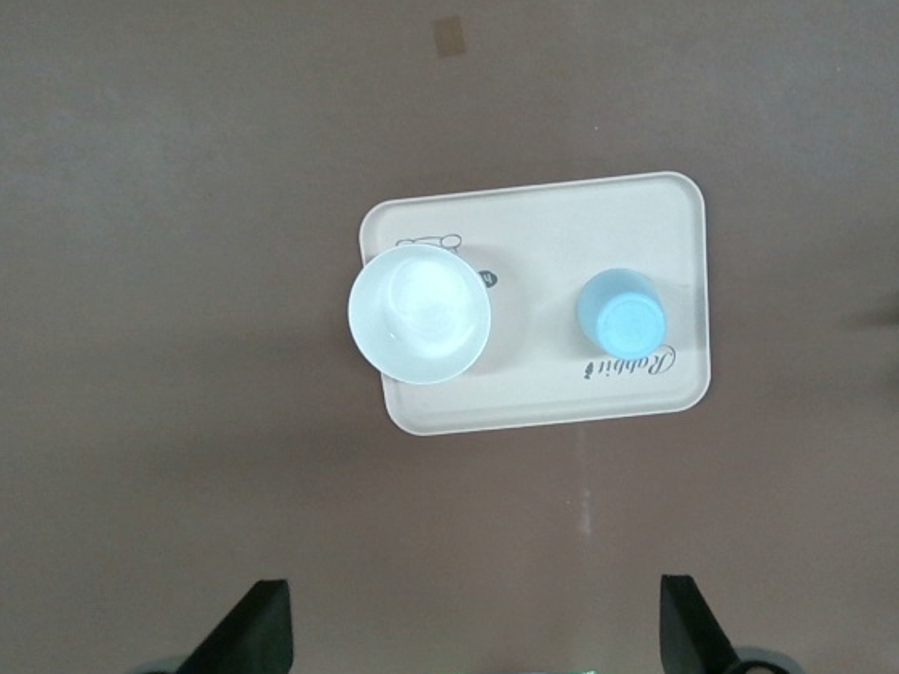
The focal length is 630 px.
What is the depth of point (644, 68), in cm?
52.4
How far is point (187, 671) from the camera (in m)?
0.114
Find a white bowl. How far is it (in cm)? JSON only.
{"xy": [418, 301], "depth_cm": 55.6}
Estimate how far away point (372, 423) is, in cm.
60.1
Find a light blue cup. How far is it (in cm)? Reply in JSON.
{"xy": [621, 317], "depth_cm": 48.5}
